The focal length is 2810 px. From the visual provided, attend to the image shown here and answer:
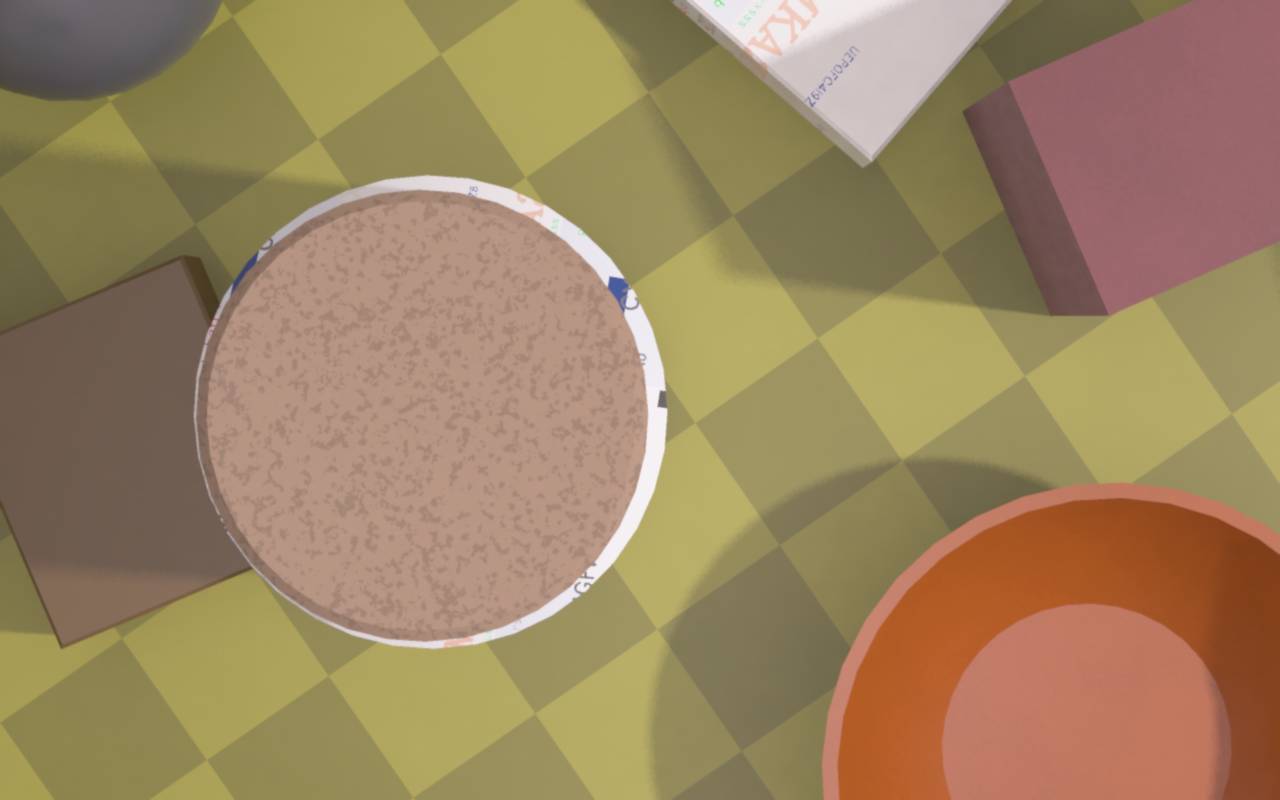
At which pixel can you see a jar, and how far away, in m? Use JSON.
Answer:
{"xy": [430, 412], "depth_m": 0.449}

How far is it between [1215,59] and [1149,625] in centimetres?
12.9

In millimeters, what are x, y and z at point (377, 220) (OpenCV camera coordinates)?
(-42, -29, 448)

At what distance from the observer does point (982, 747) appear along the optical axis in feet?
1.895

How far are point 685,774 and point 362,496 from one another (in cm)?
15.6

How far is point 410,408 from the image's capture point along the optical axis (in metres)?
0.449

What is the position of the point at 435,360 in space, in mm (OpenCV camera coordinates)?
(-33, -6, 449)

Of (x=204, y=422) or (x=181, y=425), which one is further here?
(x=181, y=425)

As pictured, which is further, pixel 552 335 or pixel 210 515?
pixel 210 515

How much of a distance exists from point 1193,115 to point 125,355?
0.693ft

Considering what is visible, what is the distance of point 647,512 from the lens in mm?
580

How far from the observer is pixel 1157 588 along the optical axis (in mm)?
572

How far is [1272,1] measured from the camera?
50.6 cm

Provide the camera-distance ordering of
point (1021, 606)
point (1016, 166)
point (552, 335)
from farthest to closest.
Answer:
point (1021, 606), point (1016, 166), point (552, 335)

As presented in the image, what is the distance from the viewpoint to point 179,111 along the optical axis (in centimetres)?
57.8

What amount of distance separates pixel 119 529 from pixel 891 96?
0.573 feet

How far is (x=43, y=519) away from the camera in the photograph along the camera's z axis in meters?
0.556

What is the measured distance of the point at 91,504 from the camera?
1.824ft
